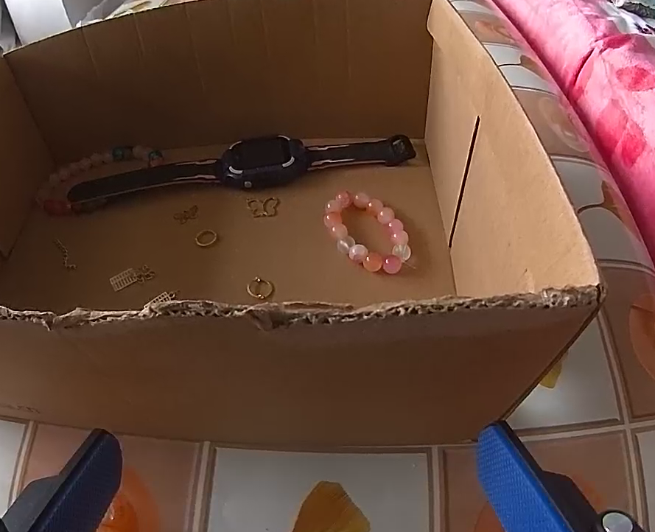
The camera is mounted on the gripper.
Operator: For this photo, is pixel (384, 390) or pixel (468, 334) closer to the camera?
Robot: pixel (468, 334)
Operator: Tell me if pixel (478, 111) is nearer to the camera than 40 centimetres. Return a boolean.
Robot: True
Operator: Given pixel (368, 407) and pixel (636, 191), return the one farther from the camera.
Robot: pixel (636, 191)
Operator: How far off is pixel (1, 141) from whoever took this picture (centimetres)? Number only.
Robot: 24.8
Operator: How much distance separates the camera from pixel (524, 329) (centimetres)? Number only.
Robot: 10.0
